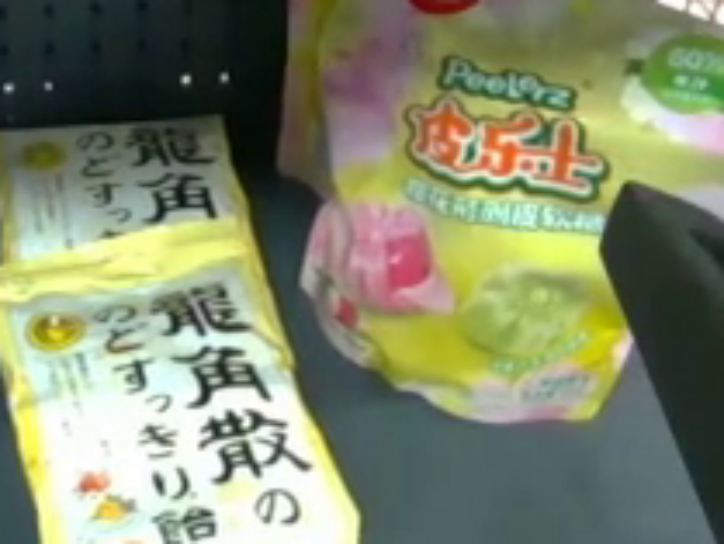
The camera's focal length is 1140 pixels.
more remote of the pale pink-and-green pouch near (490, 109) and the point at (213, 71): The point at (213, 71)
distance camera to the point at (673, 511): 522 mm
the point at (105, 88) camera distance: 591 mm
estimated 3D distance, the pale pink-and-green pouch near (490, 109) to the point at (213, 71): 203 mm
depth to the point at (691, 174): 443 mm
camera-to-point at (105, 226) distance: 540 mm
